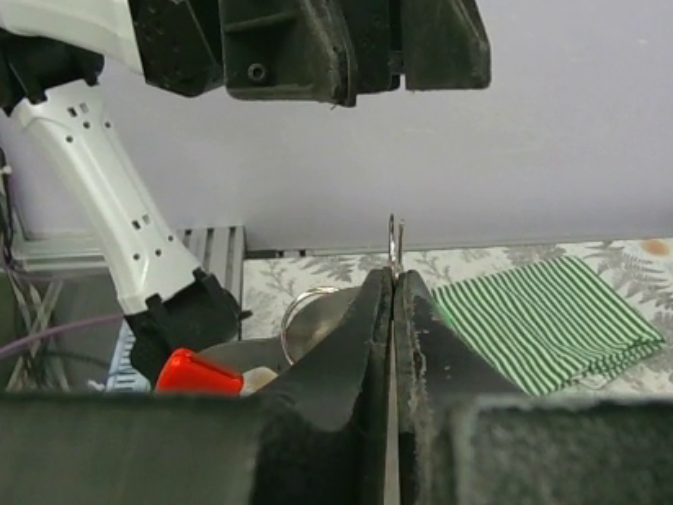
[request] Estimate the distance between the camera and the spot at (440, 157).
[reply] 87.6 centimetres
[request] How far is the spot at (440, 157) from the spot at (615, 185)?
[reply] 28.3 centimetres
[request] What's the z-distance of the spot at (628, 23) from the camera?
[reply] 77.5 centimetres
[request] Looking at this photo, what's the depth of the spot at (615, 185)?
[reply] 92.8 centimetres
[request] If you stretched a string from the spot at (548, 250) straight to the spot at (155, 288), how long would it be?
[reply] 55.7 centimetres
